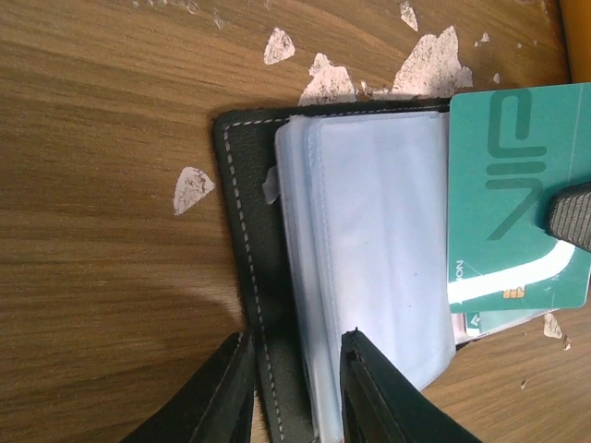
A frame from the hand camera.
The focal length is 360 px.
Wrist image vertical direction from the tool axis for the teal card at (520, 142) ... up
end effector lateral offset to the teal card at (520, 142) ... right: 80 mm
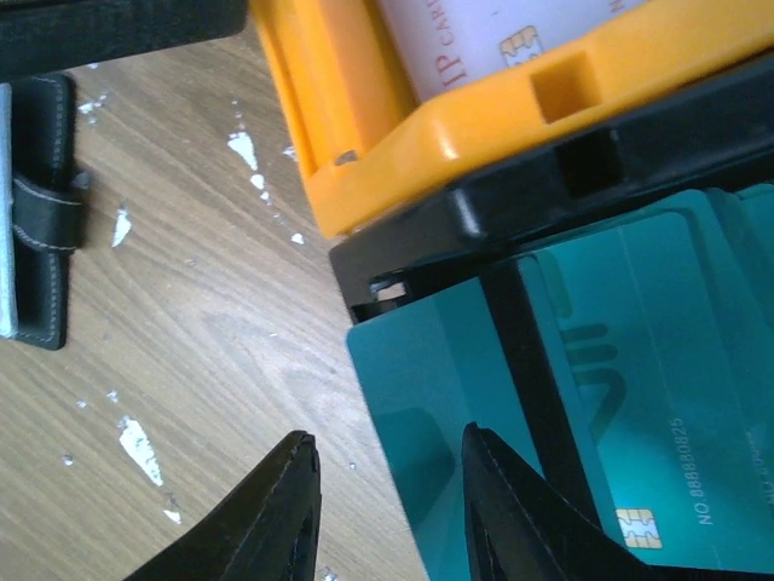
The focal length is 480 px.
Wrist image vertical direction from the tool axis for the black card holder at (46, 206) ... up
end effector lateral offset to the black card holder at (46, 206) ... left: 119 mm
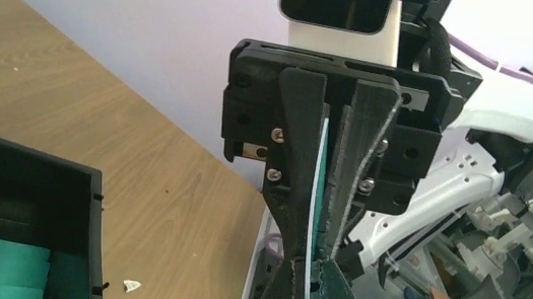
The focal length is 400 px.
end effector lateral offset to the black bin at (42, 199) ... left: 231 mm
